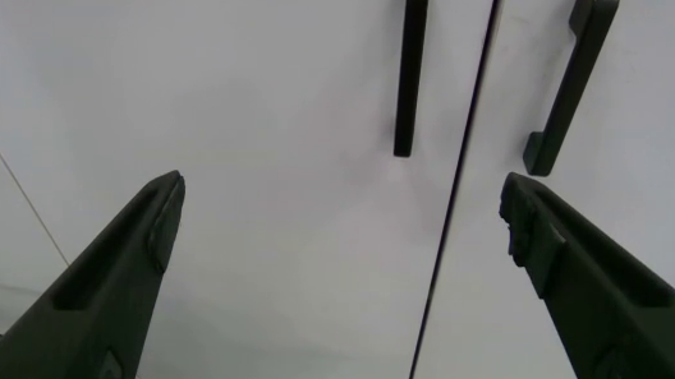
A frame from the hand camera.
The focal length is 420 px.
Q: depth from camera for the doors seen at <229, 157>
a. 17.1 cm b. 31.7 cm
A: b
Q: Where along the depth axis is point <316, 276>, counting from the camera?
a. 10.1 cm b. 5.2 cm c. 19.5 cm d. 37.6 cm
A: d
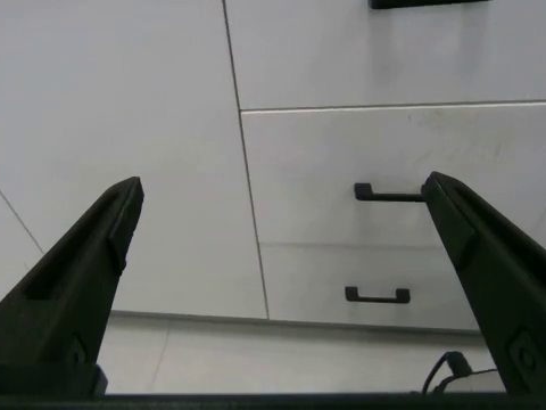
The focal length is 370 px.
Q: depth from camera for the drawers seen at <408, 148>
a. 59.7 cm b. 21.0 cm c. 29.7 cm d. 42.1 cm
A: d
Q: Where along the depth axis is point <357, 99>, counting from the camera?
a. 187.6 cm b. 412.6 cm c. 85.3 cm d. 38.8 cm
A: d
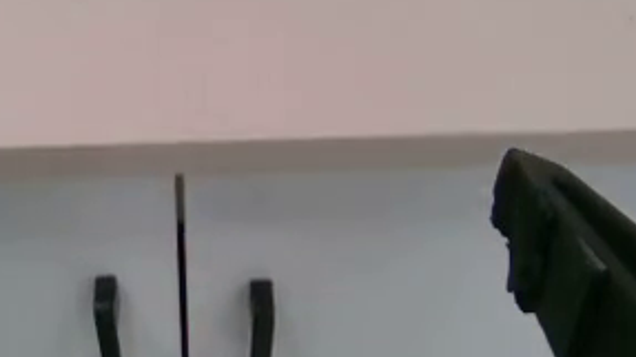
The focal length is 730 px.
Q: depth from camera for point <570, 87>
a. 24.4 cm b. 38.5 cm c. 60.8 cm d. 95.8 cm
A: b
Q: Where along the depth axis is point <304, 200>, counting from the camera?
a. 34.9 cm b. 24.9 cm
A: a
